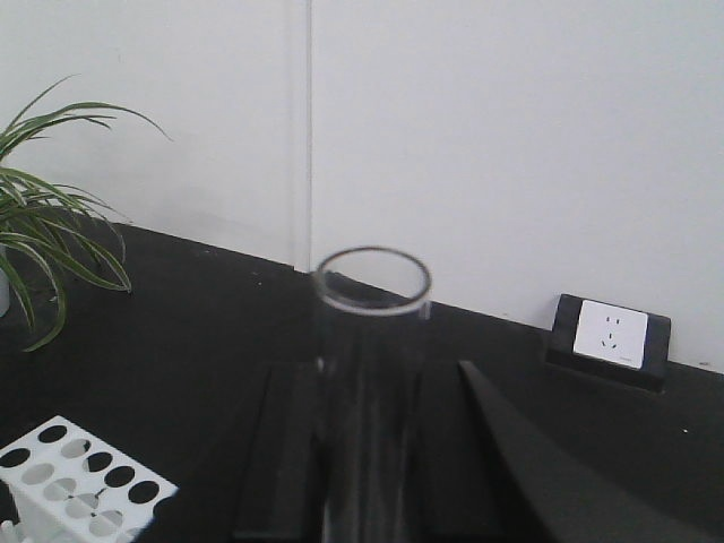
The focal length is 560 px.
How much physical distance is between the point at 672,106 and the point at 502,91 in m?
0.207

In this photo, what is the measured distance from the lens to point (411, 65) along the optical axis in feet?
2.624

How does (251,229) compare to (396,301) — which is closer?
(396,301)

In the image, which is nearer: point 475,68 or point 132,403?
point 132,403

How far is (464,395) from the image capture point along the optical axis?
0.099 m

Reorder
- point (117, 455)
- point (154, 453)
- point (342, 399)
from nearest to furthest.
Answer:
point (342, 399), point (117, 455), point (154, 453)

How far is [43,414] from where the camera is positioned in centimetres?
65.1

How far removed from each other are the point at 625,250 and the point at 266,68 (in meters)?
0.604

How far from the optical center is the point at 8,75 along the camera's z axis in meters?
1.137

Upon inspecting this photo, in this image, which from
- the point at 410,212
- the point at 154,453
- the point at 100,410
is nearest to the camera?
the point at 154,453

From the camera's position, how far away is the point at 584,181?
0.766 meters

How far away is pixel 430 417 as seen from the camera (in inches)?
3.64

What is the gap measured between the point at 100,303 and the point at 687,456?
0.826m

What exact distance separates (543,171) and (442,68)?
0.201 metres

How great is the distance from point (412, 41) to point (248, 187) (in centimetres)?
39.1

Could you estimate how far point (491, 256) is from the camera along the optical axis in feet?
2.831

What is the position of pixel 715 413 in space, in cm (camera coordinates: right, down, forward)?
(44.6, 20.0, 71.0)

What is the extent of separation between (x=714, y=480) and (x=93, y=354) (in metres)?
0.768

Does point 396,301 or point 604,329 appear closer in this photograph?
point 396,301

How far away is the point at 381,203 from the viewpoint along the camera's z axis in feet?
2.968

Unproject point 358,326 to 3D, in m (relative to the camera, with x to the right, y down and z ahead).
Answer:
(-0.001, 0.012, 0.094)

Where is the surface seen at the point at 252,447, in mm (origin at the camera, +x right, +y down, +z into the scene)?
(-17, 29, 86)

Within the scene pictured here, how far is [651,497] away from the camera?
58.6cm
